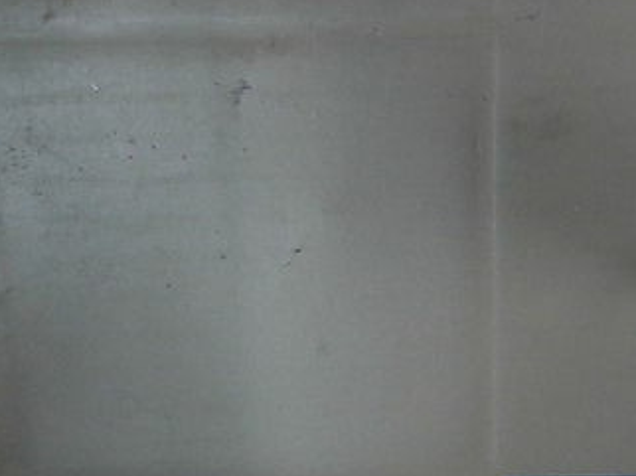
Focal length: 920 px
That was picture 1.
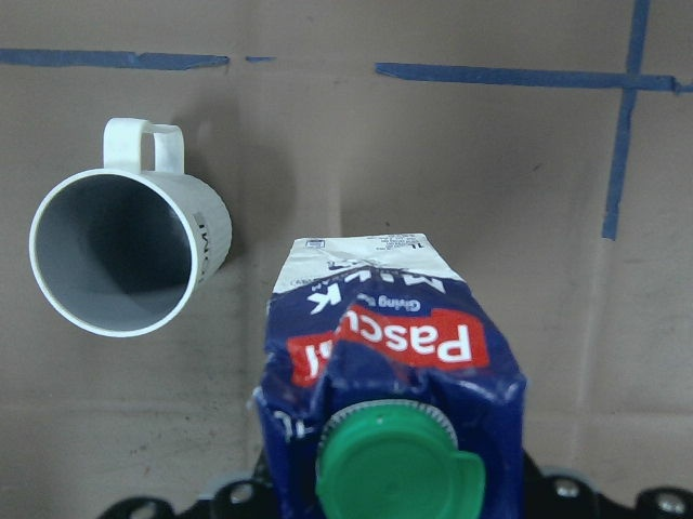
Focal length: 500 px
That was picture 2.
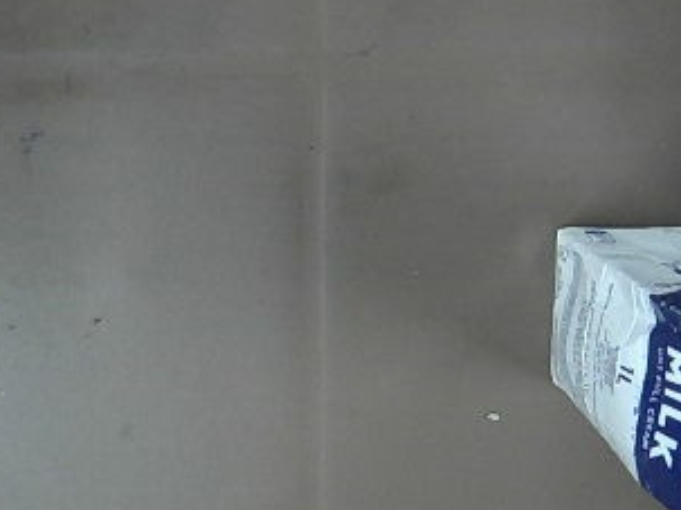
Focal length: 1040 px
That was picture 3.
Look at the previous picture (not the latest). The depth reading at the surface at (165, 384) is 36.1 cm.
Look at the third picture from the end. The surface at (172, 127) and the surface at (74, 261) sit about 8.5 cm from each other.
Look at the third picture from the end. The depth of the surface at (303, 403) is 47.7 cm.
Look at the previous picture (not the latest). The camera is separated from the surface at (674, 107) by 32.7 cm.
